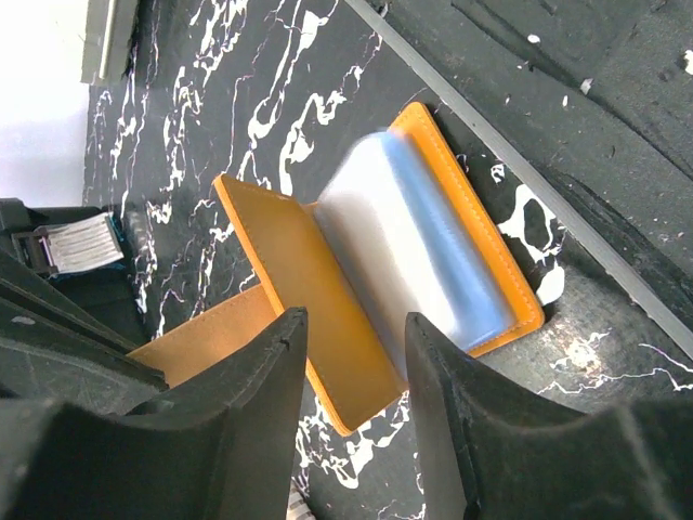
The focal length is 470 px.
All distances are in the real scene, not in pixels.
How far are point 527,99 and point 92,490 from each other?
0.565 feet

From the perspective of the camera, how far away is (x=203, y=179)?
14.64 inches

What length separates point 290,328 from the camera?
12.2cm

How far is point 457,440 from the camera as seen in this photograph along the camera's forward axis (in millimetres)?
68

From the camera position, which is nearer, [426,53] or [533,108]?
[533,108]

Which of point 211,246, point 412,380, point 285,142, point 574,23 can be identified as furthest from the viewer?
point 211,246

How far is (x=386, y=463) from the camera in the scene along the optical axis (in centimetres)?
25.4

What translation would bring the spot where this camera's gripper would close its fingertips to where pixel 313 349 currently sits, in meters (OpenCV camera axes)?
(-0.013, 0.012, 0.012)

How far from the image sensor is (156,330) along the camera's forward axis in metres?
0.524

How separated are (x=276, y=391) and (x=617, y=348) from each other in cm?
11.9

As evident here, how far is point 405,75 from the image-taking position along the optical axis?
20.3 centimetres

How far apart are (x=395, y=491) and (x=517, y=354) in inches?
4.74

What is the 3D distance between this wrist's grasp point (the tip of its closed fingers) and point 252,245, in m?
0.048

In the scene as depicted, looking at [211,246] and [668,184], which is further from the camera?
[211,246]

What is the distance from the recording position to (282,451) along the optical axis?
10.2cm

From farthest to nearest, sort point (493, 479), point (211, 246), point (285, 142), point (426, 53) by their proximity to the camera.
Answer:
point (211, 246), point (285, 142), point (426, 53), point (493, 479)

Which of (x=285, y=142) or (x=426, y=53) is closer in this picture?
(x=426, y=53)

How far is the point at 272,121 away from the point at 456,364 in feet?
0.748

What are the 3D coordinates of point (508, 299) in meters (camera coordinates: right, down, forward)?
(0.060, 0.015, 0.172)

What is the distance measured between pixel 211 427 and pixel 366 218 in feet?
0.467

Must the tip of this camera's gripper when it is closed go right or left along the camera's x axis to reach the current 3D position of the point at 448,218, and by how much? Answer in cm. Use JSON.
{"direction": "right", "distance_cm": 3.7}

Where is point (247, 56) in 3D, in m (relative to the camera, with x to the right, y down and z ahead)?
(-0.062, -0.127, 0.296)

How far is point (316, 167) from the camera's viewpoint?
259mm

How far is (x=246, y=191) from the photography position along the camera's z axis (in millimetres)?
185

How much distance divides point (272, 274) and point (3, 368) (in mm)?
81

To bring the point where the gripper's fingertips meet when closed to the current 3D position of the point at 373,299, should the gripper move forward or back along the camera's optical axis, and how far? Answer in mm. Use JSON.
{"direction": "forward", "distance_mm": 45}

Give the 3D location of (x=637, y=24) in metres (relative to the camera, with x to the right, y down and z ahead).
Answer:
(0.087, -0.070, 0.136)
